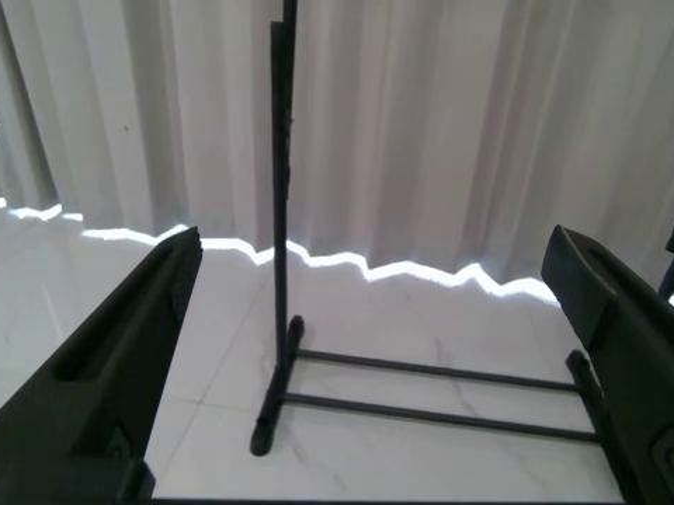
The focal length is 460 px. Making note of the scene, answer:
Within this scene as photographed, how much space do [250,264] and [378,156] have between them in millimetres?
508

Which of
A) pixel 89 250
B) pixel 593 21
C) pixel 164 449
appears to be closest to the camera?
pixel 164 449

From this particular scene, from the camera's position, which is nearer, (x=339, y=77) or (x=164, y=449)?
(x=164, y=449)

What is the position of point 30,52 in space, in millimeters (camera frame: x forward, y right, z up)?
(1267, -858, 560)

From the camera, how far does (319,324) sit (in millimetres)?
1224

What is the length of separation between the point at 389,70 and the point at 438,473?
93.8cm

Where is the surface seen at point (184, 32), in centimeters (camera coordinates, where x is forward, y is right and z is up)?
(117.7, -39.3, 56.8)

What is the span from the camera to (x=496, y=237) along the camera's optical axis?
133.0cm

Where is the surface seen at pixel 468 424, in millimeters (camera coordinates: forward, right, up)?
(980, 283, -371)

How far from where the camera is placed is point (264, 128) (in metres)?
1.27

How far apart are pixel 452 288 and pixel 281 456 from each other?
2.422 feet

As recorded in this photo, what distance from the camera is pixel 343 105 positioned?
4.035 ft

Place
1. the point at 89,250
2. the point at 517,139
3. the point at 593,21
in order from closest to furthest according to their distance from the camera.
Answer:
1. the point at 593,21
2. the point at 517,139
3. the point at 89,250

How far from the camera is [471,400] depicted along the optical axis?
1.04m

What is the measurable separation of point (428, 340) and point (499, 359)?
18.1 cm

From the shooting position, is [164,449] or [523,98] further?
[523,98]

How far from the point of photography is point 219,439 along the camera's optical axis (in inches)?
35.88

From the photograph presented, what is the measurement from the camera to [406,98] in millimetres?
1194

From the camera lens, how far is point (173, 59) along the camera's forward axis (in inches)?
48.15

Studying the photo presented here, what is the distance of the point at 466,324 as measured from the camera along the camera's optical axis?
4.136ft

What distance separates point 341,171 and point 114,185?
2.309ft

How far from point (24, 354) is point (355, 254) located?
893 mm

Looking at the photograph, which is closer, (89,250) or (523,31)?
(523,31)
